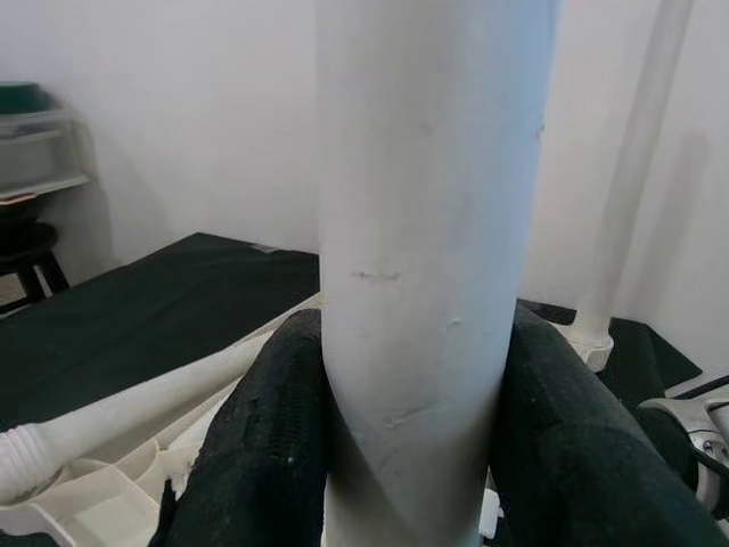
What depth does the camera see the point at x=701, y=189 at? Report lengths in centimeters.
Roughly 53.6cm
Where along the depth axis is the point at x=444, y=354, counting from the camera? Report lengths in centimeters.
Roughly 6.3cm
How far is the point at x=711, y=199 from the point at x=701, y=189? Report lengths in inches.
Roughly 0.7in
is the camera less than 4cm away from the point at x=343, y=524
No
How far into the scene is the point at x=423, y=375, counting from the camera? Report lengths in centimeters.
Roughly 6.3cm
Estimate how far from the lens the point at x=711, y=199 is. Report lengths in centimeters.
Roughly 53.6cm
